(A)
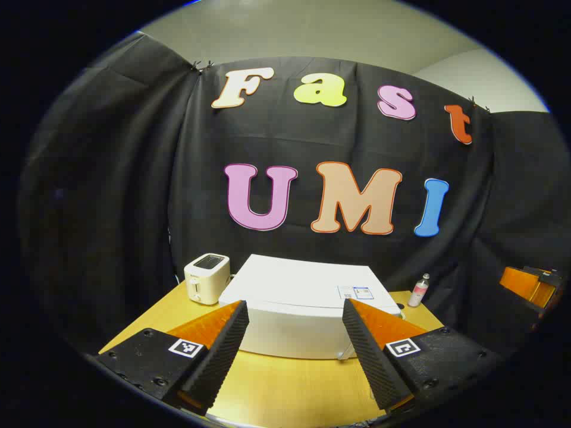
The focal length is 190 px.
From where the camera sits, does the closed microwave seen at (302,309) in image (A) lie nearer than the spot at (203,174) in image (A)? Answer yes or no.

yes

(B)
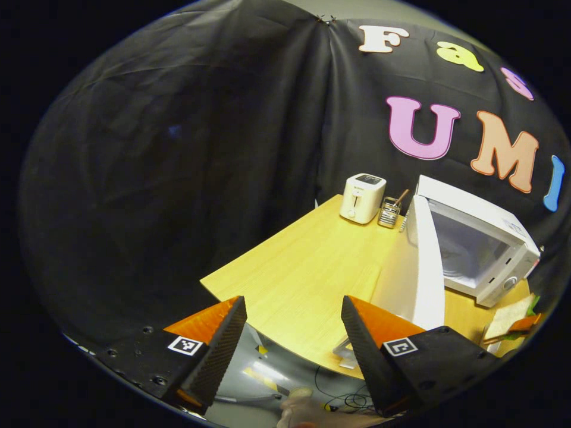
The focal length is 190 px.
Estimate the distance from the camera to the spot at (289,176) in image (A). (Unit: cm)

71.5

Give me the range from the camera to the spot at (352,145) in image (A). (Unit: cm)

68.2

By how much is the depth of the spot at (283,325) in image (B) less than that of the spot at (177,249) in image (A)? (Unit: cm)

49.4

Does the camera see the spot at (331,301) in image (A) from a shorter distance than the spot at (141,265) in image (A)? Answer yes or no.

yes

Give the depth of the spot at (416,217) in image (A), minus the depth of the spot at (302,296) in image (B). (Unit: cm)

27.0

